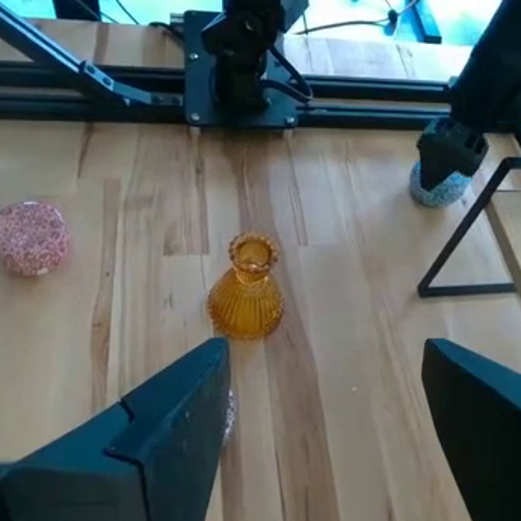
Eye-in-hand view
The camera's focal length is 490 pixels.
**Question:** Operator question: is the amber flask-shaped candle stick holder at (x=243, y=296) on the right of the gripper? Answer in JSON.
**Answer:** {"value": false}

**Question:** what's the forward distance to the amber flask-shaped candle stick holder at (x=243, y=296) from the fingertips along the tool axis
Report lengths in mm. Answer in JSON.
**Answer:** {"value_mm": 285}

